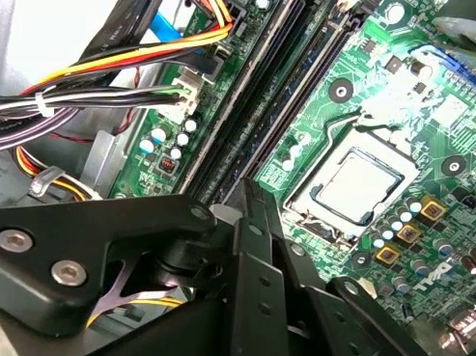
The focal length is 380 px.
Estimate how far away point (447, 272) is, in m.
0.241
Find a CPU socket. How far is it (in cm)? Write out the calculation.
Location: (357, 178)
Endpoints: (306, 229), (390, 145)
Size in the image = √((390 − 306)² + (229 − 145)²) = 119 px
Actual size ≈ 6.6 cm
Distance from the camera = focal length × actual size / size in the image = 380 × 6.6 / 119 = 21.1 cm
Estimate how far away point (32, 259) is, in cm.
7.3
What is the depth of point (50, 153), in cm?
24.1
